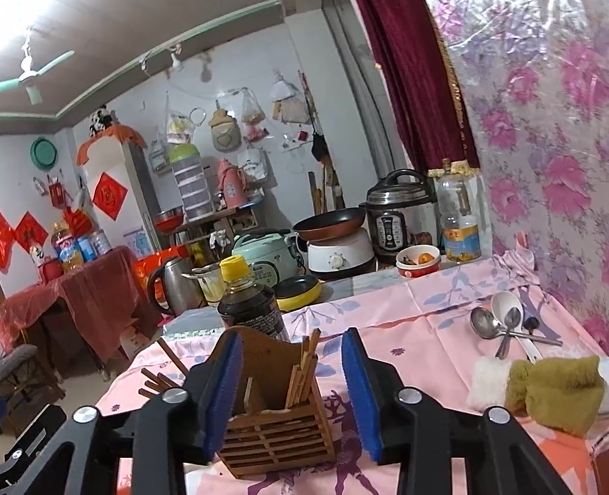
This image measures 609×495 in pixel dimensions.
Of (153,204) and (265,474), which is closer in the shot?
(265,474)

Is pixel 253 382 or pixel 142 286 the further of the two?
pixel 142 286

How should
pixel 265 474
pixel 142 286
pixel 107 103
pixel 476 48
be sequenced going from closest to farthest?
pixel 265 474 → pixel 476 48 → pixel 142 286 → pixel 107 103

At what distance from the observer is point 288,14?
1941 mm

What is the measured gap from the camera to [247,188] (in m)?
2.345

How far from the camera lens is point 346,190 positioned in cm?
234.4

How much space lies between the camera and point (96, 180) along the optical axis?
2214 millimetres

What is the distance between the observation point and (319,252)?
976 mm

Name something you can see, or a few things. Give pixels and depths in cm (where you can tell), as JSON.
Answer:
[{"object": "wooden chopstick holder", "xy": [278, 431], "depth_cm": 29.8}, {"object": "green-and-white cloth", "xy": [544, 390]}]

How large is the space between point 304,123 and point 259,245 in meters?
1.701

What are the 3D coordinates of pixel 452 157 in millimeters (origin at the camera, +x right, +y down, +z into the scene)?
(360, -220, 657)

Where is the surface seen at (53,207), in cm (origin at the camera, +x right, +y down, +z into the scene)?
(-245.0, -42.4, 223.6)

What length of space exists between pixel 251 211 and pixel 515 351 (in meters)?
2.054

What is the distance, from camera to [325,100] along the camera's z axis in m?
2.156

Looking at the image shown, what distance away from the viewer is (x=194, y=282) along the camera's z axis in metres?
1.093

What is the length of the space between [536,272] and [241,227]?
203.4 centimetres

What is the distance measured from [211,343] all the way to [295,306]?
0.782 ft

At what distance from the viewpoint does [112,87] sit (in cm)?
207.5
